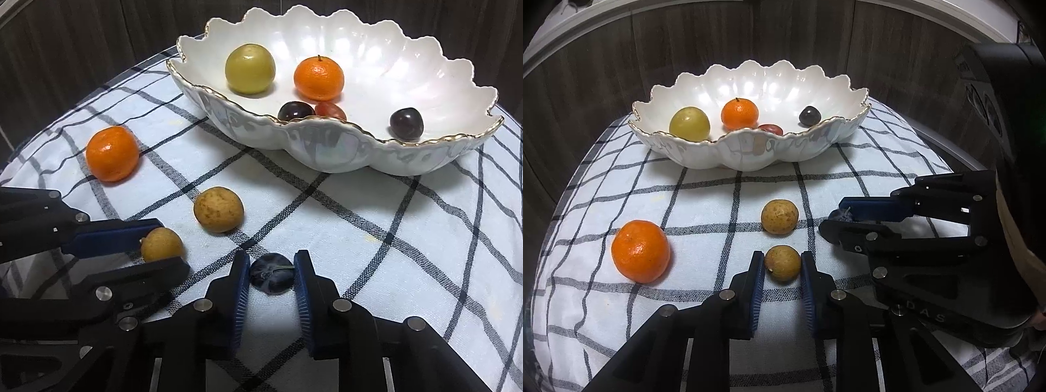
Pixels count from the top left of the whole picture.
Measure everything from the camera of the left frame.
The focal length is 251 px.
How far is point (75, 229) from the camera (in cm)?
9.3
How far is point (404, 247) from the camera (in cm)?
12.9
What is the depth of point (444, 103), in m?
0.19
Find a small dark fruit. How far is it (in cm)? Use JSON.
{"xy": [272, 273], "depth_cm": 11.3}
